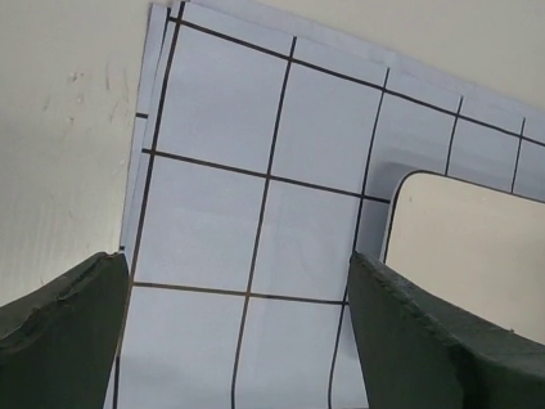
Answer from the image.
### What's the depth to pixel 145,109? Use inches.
12.0 inches

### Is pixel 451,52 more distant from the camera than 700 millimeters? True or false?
False

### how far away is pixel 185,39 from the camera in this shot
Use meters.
0.311 meters

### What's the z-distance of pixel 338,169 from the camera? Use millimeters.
376 millimeters

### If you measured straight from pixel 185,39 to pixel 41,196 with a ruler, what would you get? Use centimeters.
13.0 centimeters

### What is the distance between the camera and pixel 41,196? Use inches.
11.0 inches

